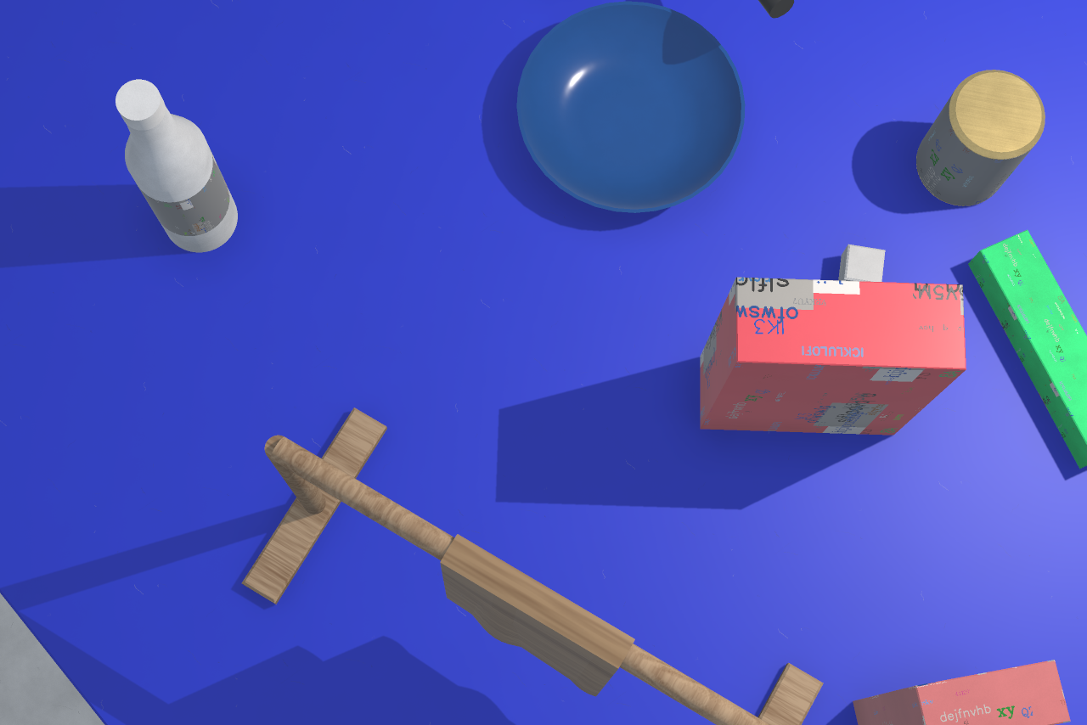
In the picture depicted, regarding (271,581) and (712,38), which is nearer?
(271,581)

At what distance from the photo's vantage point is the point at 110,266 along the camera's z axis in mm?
1291

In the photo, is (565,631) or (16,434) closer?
(565,631)

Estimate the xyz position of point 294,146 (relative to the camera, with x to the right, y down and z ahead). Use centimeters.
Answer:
(-20.5, -17.8, 132.2)

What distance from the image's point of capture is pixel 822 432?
4.159 ft

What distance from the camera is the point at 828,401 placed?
1.166m

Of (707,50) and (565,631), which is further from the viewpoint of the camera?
(707,50)

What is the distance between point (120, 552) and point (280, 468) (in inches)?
9.73

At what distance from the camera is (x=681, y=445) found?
1265 millimetres

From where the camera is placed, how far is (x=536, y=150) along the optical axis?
129.3cm

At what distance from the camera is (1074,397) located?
1245 millimetres

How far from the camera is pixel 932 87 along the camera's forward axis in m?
1.349

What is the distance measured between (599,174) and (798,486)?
0.301m

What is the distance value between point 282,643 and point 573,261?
37.9 cm

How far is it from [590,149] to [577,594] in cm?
36.5

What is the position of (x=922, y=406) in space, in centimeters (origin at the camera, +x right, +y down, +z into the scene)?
(27.7, 3.2, 117.4)

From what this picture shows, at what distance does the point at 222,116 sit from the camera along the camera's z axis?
1327 mm
